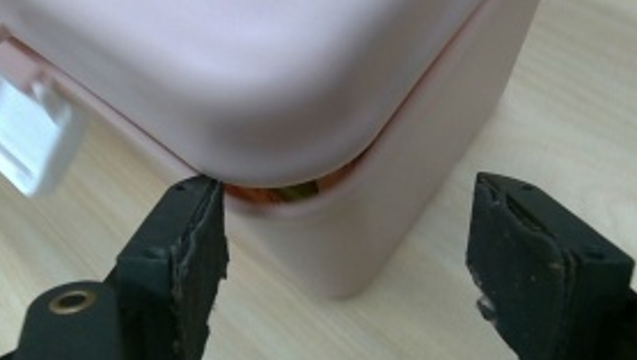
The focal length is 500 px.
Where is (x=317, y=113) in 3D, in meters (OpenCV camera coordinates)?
(0.000, -0.011, 0.083)

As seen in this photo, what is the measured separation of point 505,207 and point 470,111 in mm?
124

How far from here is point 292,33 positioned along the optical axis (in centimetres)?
8.0

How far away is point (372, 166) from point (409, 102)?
18 millimetres

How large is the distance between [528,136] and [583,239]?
184 millimetres

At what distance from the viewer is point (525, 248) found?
8.2 cm

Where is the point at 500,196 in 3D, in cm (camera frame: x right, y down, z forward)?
(3.3, 0.3, 9.3)

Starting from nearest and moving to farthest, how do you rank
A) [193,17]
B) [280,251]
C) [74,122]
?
1. [193,17]
2. [74,122]
3. [280,251]

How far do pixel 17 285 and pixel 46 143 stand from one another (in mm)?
140

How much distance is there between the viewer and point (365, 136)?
0.095 metres

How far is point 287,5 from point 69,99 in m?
0.091

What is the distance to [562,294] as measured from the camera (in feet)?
0.237

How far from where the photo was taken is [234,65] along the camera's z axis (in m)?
0.079

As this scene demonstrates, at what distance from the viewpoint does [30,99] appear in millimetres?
140

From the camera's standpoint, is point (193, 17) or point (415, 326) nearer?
point (193, 17)

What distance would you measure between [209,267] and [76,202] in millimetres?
211

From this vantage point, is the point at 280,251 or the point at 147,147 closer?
the point at 147,147

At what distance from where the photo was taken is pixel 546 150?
24.2 cm

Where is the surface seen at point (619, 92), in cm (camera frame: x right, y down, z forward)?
(14.9, -4.3, 24.9)

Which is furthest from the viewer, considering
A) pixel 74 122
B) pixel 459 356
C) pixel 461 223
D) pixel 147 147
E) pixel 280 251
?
pixel 461 223

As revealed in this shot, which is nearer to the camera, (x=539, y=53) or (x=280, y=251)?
(x=280, y=251)

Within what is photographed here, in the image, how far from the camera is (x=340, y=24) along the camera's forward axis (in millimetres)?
81

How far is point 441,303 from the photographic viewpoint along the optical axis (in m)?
0.220
